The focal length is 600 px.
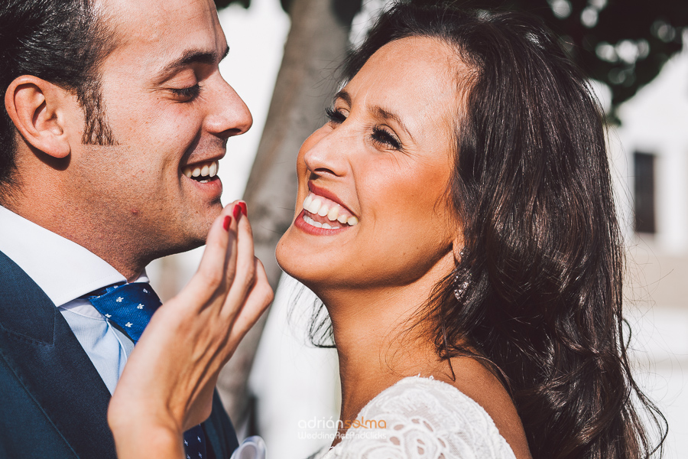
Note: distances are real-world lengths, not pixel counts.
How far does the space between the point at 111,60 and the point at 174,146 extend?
0.40 metres

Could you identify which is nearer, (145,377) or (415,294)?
(145,377)

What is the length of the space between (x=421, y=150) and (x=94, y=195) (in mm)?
1255

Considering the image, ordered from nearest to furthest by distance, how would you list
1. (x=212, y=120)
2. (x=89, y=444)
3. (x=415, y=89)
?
1. (x=89, y=444)
2. (x=415, y=89)
3. (x=212, y=120)

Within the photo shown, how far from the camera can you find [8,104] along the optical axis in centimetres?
220

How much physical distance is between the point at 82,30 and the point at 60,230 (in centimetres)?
76

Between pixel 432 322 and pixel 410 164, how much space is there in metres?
0.57

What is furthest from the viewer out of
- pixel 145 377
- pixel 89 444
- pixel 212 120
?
pixel 212 120

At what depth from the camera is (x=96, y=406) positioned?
5.79ft

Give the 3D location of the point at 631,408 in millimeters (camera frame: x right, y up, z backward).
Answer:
(1130, -701, -2344)

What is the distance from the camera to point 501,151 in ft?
6.92

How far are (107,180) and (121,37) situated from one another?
557 millimetres

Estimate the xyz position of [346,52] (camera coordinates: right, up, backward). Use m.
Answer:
(0.01, 0.98, -3.31)

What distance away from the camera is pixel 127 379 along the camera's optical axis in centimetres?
135

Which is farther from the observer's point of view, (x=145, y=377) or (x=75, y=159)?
(x=75, y=159)

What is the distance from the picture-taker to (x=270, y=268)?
339 cm

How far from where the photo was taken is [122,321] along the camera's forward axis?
217 centimetres

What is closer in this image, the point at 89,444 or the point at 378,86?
the point at 89,444

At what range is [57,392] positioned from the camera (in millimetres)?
1703

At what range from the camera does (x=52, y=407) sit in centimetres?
167

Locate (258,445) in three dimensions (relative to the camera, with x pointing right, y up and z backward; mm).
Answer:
(-263, -667, -1844)

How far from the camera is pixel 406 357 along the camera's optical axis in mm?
2066

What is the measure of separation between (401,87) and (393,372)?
0.99 m
